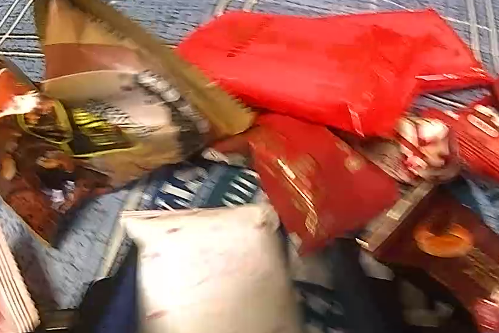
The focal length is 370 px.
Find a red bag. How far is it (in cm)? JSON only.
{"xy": [324, 191], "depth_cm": 10.9}
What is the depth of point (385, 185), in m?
0.12
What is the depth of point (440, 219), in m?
0.12
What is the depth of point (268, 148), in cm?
11.8
